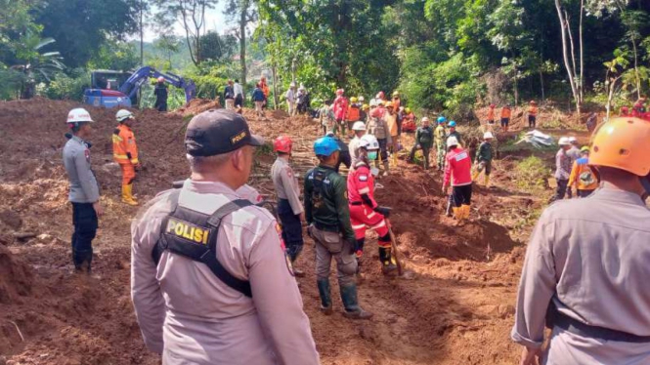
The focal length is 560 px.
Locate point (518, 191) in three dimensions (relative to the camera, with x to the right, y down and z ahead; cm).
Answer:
(536, 26, 1551)

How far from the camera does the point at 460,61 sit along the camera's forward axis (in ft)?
97.2

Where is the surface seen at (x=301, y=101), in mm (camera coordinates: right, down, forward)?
(-990, -3403, 23641)

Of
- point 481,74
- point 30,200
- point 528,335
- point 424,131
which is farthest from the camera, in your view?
point 481,74

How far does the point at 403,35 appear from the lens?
112ft

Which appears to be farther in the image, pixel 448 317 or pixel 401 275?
pixel 401 275

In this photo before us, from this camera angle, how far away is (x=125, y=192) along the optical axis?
33.9 ft

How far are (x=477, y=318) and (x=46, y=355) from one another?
4.21 metres

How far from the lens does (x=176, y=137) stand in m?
15.8

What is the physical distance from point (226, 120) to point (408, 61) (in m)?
30.5

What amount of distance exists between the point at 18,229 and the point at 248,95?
1090 inches

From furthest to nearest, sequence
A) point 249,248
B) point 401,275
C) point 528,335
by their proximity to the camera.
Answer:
point 401,275 → point 528,335 → point 249,248

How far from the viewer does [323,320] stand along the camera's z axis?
6.02 metres

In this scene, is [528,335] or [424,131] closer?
[528,335]

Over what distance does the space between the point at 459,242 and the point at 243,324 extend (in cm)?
788

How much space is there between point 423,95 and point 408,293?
24.4 m

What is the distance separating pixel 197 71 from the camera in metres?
38.1

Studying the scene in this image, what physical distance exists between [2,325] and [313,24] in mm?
21236

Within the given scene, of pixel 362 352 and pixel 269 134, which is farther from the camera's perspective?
pixel 269 134

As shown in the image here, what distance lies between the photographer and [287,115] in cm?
2352

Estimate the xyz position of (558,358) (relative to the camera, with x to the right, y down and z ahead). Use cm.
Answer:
(106, 80, 253)

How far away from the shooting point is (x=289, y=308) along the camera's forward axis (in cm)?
211

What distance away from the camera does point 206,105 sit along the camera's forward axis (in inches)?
870
